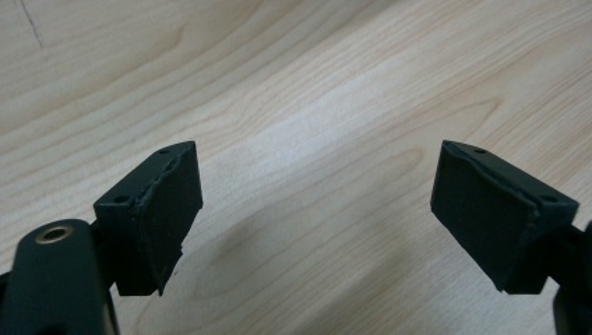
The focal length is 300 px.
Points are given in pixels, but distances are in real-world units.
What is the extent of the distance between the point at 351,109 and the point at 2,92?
17.5cm

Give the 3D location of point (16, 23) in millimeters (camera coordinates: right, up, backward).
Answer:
(-163, 85, -176)

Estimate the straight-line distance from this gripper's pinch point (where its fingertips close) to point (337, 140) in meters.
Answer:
0.032

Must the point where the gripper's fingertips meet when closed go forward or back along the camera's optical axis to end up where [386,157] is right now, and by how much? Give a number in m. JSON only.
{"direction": "forward", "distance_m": 0.024}

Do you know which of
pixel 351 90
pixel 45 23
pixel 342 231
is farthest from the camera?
pixel 45 23

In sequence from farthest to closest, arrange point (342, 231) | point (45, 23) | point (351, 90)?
point (45, 23)
point (351, 90)
point (342, 231)

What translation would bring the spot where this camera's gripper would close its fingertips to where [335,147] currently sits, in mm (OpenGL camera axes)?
(13, 4, -27)

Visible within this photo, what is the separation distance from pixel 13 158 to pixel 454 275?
0.626 feet

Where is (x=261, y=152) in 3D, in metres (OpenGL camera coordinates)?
(-0.015, 0.007, -0.134)

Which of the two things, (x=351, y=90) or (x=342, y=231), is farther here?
(x=351, y=90)

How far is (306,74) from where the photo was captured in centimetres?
15.3

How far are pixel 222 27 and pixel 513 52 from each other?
0.157m

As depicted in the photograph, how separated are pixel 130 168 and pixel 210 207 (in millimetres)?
42

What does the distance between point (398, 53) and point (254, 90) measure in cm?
7.8

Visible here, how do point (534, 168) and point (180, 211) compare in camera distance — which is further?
point (534, 168)

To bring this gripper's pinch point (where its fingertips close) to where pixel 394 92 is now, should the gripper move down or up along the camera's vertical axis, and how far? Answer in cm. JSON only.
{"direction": "up", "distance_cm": 3.2}

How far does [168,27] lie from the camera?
172 millimetres

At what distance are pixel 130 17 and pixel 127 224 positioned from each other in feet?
0.528

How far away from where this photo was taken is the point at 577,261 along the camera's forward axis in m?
0.061

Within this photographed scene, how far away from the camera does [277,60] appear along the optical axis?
6.22 inches

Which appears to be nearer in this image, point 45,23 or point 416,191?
point 416,191

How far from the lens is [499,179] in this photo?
7.5 cm

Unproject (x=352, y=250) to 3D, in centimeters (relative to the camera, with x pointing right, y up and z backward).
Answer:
(2.1, -3.1, -11.4)

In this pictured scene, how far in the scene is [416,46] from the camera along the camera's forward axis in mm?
161

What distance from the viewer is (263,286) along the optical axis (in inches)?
4.27

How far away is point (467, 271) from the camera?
0.110 meters

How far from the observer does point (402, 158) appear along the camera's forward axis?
13.1 centimetres
